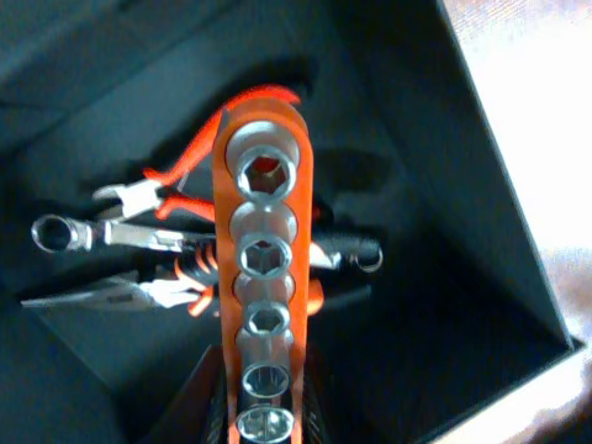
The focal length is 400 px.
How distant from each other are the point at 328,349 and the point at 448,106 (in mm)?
148

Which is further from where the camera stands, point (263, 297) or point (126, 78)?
point (126, 78)

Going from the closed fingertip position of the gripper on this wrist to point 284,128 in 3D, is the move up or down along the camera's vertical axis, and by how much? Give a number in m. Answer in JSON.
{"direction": "up", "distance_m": 0.049}

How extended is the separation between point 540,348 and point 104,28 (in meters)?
0.19

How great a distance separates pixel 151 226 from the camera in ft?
0.60

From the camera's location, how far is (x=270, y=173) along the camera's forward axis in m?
0.07

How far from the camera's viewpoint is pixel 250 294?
0.07 metres

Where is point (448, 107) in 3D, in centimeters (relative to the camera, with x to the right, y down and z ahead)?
(5.1, -3.8, 13.8)

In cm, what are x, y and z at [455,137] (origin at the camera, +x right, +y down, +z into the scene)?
(5.6, -3.0, 14.4)

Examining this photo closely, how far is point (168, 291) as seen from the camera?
0.18 meters

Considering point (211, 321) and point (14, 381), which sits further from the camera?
point (211, 321)

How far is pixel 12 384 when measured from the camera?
0.15 m

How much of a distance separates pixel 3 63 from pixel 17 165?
0.09 m

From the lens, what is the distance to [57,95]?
0.426ft

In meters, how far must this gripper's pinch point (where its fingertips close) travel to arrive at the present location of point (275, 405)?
0.02

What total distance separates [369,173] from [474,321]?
8.6 centimetres

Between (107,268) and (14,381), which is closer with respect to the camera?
(14,381)

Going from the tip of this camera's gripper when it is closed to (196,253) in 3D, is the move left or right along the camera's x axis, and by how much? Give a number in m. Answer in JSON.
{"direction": "left", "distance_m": 0.037}

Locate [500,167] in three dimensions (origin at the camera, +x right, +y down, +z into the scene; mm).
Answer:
(64, -17, 130)

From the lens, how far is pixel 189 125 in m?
0.18

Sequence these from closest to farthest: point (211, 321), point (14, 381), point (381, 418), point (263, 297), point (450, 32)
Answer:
1. point (263, 297)
2. point (450, 32)
3. point (14, 381)
4. point (381, 418)
5. point (211, 321)

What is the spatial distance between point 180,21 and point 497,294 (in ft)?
0.59

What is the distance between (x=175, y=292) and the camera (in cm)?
18.2

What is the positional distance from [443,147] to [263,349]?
11.7 cm

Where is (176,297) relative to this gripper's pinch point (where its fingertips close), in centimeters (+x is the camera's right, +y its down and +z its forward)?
(-4.8, 0.1, 8.9)

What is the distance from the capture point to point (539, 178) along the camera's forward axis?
0.23 metres

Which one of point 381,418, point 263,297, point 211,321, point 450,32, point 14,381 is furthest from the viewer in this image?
point 211,321
